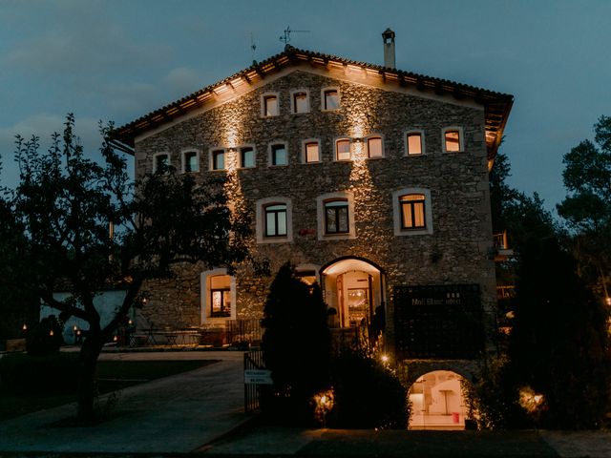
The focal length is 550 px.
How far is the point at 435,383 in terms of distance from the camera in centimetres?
2202

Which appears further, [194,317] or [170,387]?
[194,317]

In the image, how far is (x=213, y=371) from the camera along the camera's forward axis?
48.0ft

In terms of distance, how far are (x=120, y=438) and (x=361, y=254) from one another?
41.5 ft

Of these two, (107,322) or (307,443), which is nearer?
(307,443)

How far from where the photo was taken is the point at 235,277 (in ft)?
67.4

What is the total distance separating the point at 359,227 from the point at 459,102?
573cm

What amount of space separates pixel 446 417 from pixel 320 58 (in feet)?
48.3

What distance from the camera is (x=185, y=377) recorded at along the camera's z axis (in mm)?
13992

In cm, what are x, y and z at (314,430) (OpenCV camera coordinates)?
(15, 323, 881)

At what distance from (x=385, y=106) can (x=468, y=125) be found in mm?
3043

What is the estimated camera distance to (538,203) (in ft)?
136

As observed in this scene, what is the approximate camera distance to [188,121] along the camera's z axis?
21.9 m

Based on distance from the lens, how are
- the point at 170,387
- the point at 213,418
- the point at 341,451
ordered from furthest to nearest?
1. the point at 170,387
2. the point at 213,418
3. the point at 341,451

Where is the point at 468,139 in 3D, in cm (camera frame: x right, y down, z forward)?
(578, -317, 1953)

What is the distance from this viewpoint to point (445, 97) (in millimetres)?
19828

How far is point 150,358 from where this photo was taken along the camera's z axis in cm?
1814

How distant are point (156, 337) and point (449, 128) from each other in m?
13.4

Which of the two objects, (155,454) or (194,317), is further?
(194,317)

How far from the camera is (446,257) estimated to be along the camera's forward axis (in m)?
19.1

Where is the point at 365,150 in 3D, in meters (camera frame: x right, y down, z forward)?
(2.20, -2.90, 20.25)

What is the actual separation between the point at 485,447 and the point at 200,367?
32.1 feet

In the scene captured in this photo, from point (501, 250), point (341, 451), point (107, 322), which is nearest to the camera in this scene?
point (341, 451)
